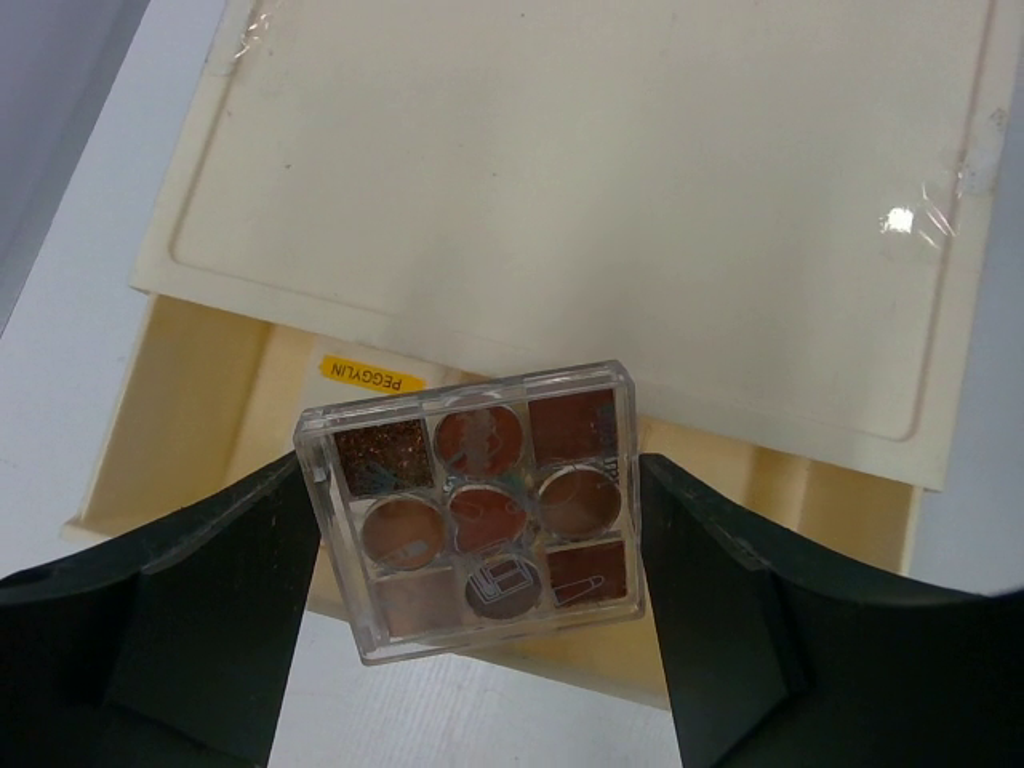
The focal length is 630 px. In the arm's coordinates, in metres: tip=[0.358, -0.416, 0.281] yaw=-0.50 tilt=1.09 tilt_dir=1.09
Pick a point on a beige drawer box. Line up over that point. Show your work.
Beige drawer box: pixel (560, 194)
Going straight down, the gripper lands at: (482, 465)
Error right in the image ≈ 0.021 m
Error up in the image ≈ 0.075 m
Image right, in the arm's axes = (cos(yaw), sin(yaw)) = (cos(-0.50), sin(-0.50)) = (0.878, -0.479)
Image up, in the arm's axes = (-sin(yaw), cos(yaw)) = (0.479, 0.878)
Move = error right × image right + error up × image up = 0.021 × (0.878, -0.479) + 0.075 × (0.479, 0.878) = (0.054, 0.056) m
Target = tip + move = (0.358, -0.416) + (0.054, 0.056) = (0.412, -0.360) m
Length of the move = √(0.054² + 0.056²) = 0.078 m
Lined up to begin with (within 0.02 m)? 0.078 ≥ 0.02, so no
